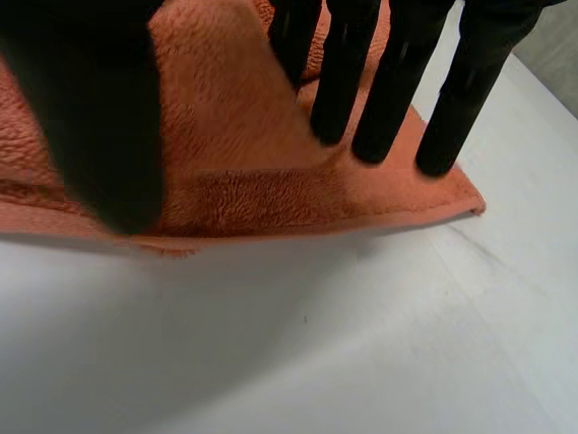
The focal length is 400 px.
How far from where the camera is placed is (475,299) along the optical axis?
8.08 inches

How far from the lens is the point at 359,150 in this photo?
14.9cm

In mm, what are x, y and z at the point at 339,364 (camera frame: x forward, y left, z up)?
(145, -18, -53)

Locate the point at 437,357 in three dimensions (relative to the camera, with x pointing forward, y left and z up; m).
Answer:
(0.169, -0.063, -0.059)

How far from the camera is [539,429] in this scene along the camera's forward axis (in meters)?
0.173

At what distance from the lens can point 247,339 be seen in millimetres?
134

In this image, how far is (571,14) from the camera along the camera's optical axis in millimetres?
595

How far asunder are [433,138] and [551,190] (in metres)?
0.288

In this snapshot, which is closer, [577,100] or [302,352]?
[302,352]

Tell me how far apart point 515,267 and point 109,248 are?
0.228m

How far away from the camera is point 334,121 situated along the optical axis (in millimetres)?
146

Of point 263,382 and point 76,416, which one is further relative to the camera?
point 263,382

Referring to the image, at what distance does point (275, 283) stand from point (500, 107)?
0.382 meters

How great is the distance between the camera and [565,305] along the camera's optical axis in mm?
245

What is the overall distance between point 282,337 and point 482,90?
0.102 metres

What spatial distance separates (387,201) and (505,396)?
103mm

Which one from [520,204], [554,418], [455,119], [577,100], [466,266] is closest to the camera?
[455,119]

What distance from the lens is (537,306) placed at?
22.9 centimetres

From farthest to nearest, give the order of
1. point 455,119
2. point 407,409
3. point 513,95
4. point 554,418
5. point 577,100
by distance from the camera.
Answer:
point 577,100, point 513,95, point 554,418, point 407,409, point 455,119

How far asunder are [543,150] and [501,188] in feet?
0.507

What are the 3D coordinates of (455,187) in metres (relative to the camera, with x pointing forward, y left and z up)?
(0.249, -0.104, 0.018)

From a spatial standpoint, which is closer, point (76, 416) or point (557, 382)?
point (76, 416)

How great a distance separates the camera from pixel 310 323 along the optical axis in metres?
0.149
